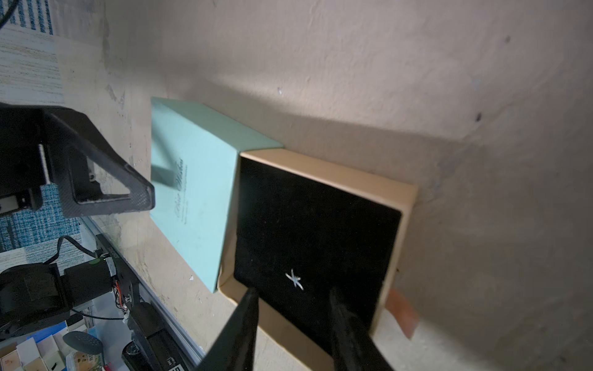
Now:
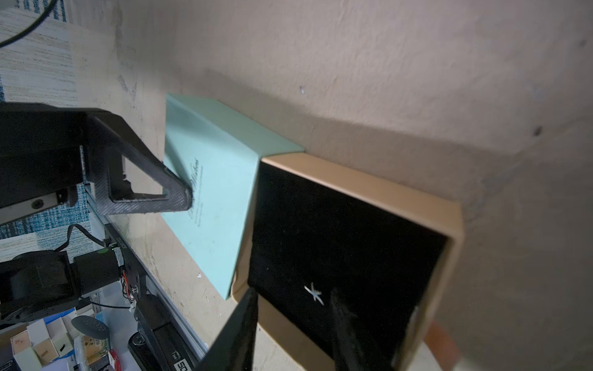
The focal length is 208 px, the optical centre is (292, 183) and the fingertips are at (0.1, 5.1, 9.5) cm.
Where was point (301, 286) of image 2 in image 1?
[283, 274]
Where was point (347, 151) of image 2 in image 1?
[322, 145]
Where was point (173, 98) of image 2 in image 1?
[157, 101]
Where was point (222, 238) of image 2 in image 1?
[209, 233]
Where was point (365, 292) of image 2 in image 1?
[340, 272]
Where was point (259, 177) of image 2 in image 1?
[239, 172]
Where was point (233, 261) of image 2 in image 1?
[218, 255]
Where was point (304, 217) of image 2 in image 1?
[282, 207]
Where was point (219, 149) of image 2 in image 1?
[201, 147]
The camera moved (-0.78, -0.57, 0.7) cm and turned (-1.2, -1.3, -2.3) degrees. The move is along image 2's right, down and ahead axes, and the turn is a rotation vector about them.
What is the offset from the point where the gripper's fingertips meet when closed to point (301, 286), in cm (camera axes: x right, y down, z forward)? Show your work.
Match in image 1: (283, 274)
Lens distortion: small
With the camera's turn undone = (283, 274) rotated by (1.2, 1.3, 2.3) degrees = (284, 268)
Shift in y = 268 − 286 = -18 px
Pixels from centre = 268 − 183 = 85 px
Depth = (focal length × move down − pixels from centre × move ahead) ÷ shift = (208 × (-0.57) − 85 × 0.7) ÷ (-18) = (-118.56 − 59.5) ÷ (-18) = -178.06 ÷ (-18) = 9.9 cm
Right of the camera ≈ 0.4 cm
Down from the camera ≈ 4.5 cm
Offset = (right, down, depth) − fingertips = (0.4, 4.5, 9.9) − (0.1, 5.1, 9.5) = (0.3, -0.6, 0.4) cm
Is that point where the fingertips would close? maybe
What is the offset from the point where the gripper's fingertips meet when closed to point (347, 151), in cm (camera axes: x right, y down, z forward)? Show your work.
Match in image 1: (322, 145)
Lens distortion: small
With the camera's turn undone = (322, 145) rotated by (1.2, 1.3, 2.3) degrees = (329, 142)
Shift in x = 329 − 347 = -18 px
Pixels from centre = 329 − 292 = 37 px
Depth = (focal length × move right − pixels from centre × move ahead) ÷ shift = (208 × (-0.78) − 37 × 0.7) ÷ (-18) = (-162.24 − 25.9) ÷ (-18) = -188.14 ÷ (-18) = 10.5 cm
Right of the camera = (x − centre x) × depth ÷ focal length = (347 − 292) × 10.5 ÷ 208 = 2.8 cm
Down from the camera = (y − centre y) × depth ÷ focal length = (151 − 183) × 10.5 ÷ 208 = -1.6 cm
Offset = (right, down, depth) − fingertips = (2.8, -1.6, 10.5) − (0.1, 5.1, 9.5) = (2.7, -6.7, 1.0) cm
Is that point where the fingertips would close? no
